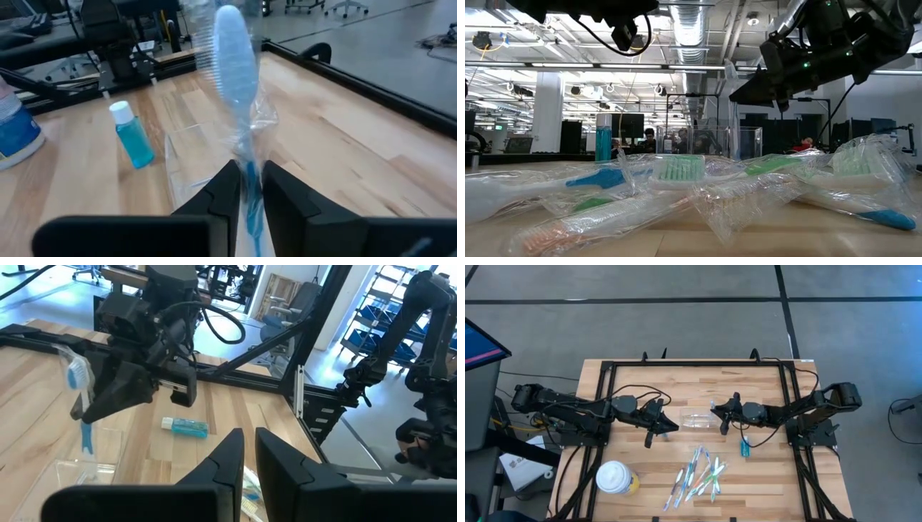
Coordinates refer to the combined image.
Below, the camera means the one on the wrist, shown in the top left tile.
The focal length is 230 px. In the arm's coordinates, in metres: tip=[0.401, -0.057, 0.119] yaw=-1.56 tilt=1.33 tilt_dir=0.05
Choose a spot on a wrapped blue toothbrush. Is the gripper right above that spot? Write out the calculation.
Wrapped blue toothbrush: pixel (235, 64)
Spot straight below the gripper: (250, 168)
Gap right in the picture: about -0.001 m
Gap up in the picture: about 0.021 m
Picture right, in the arm's axes = (cos(yaw), sin(yaw)) = (cos(-1.56), sin(-1.56)) = (0.011, -1.000)
Picture up, in the arm's axes = (-sin(yaw), cos(yaw)) = (1.000, 0.011)
Move = gap right * picture right + gap up * picture up = -0.001 * (0.011, -1.000) + 0.021 * (1.000, 0.011) = (0.021, 0.001) m
Goal = tip + move = (0.401, -0.057) + (0.021, 0.001) = (0.422, -0.056) m
Distance to move = sqrt(0.021^2 + 0.001^2) = 0.021 m
Lined up (within 0.02 m)? 0.021 >= 0.02, so no
